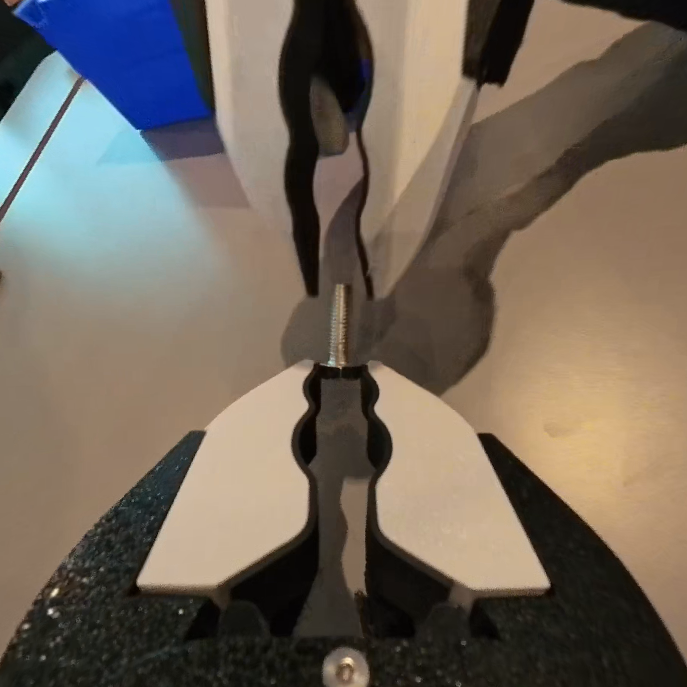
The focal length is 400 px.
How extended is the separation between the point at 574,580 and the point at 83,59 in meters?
0.463

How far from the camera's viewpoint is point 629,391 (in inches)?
5.39

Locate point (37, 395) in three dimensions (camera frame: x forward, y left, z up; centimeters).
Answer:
(26.0, 20.0, -3.7)

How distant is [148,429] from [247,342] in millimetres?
70

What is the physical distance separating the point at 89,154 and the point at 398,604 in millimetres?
515

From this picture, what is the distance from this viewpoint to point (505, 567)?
0.062 metres

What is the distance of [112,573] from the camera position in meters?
0.060

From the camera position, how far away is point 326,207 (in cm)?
25.1

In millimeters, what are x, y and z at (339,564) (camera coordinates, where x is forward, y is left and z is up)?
(138, 1, -82)

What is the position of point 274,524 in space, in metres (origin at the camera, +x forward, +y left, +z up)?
(0.069, 0.012, -0.033)

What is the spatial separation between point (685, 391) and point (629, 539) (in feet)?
0.173

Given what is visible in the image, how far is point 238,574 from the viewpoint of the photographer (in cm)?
6.0

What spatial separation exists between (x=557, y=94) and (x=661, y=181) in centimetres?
8.3

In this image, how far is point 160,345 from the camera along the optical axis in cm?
24.1

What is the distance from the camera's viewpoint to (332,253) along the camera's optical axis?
0.228 meters

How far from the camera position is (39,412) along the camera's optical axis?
25.1cm

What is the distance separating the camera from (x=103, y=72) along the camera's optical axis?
36.1cm
